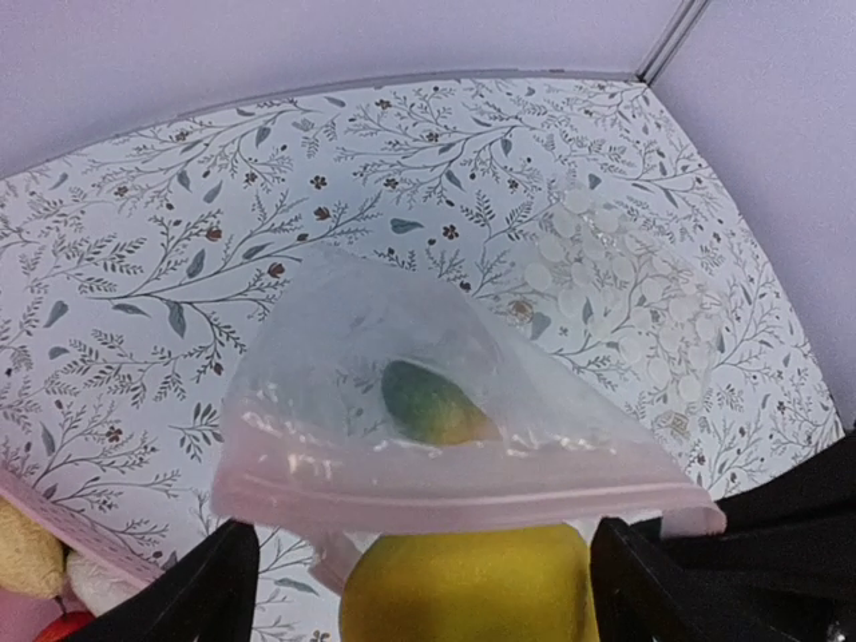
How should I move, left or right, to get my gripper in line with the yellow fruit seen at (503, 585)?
Right.
